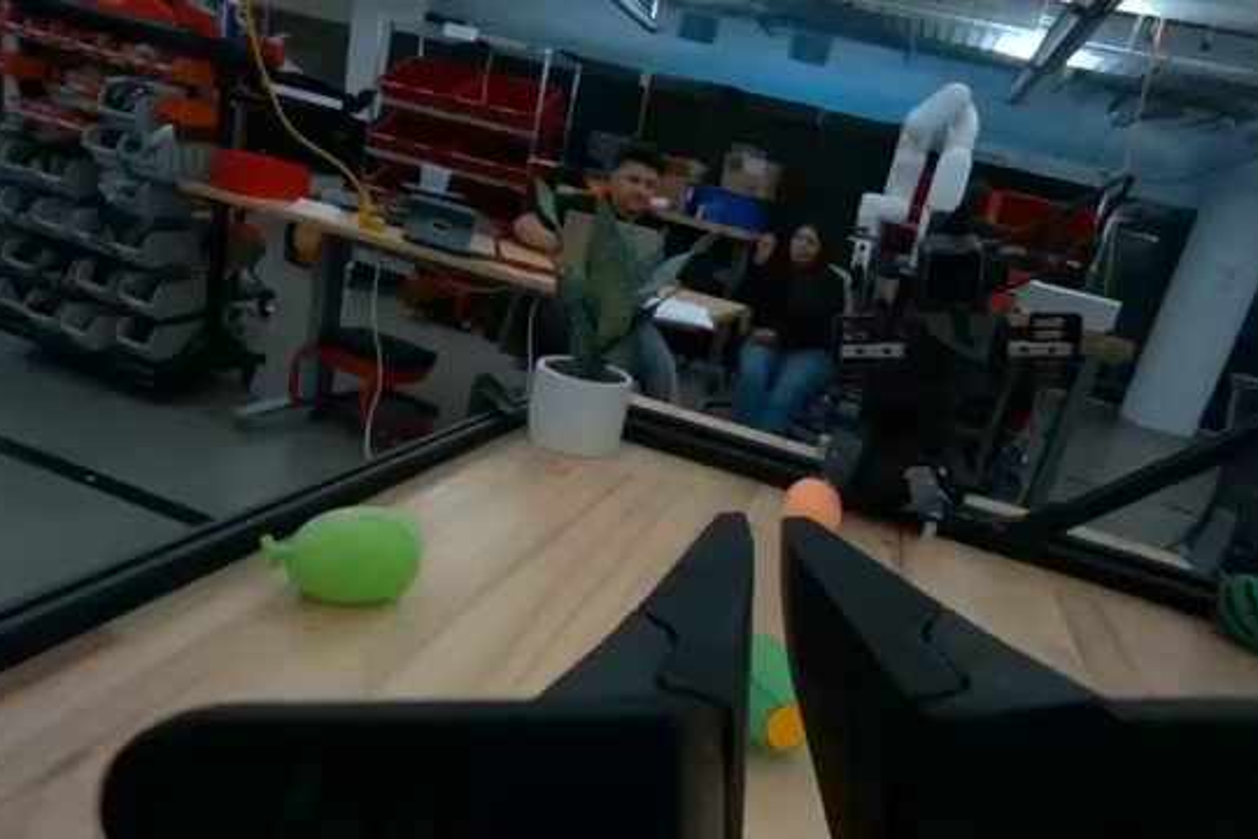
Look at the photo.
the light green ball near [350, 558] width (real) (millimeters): 53
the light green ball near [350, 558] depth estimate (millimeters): 408
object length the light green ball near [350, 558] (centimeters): 8.2
